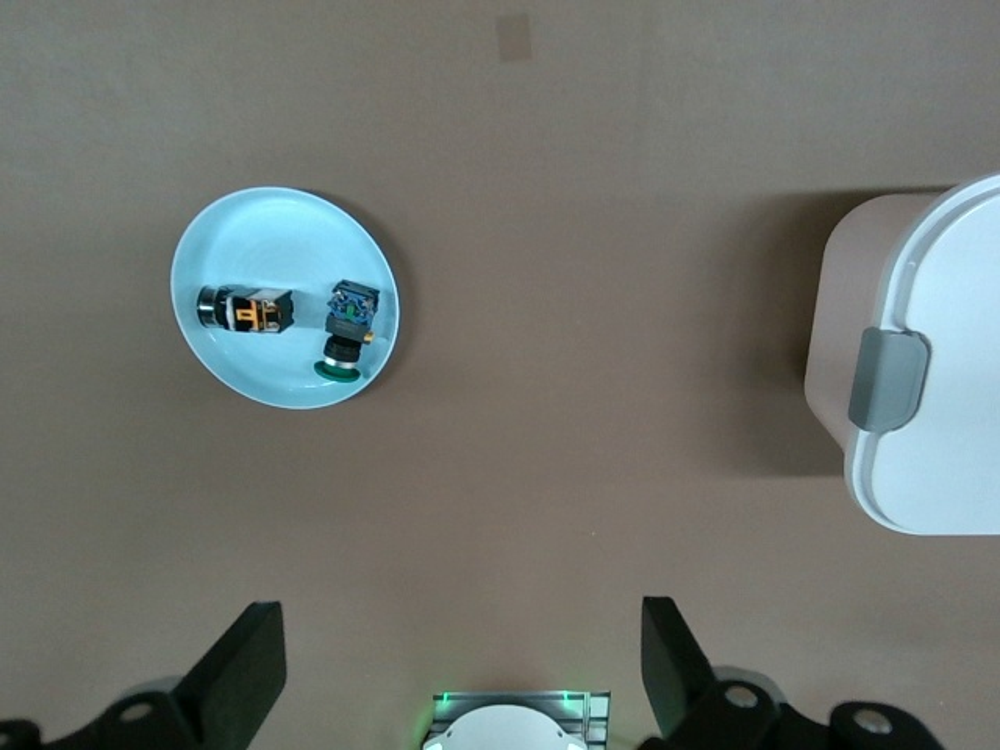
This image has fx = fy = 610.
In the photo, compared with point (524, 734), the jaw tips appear higher.
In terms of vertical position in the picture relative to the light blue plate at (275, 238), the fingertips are further down.
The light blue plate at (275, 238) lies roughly 0.408 m from the fingertips.
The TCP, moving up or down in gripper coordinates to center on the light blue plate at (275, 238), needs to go 0.149 m up.
